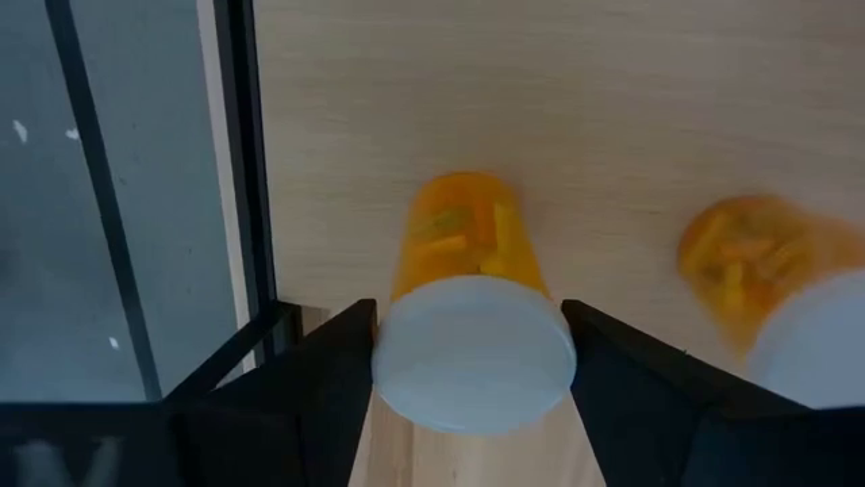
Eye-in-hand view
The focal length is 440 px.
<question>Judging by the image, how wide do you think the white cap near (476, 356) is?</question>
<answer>Around 42 millimeters</answer>
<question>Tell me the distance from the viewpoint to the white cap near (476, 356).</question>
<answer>Around 91 millimeters</answer>
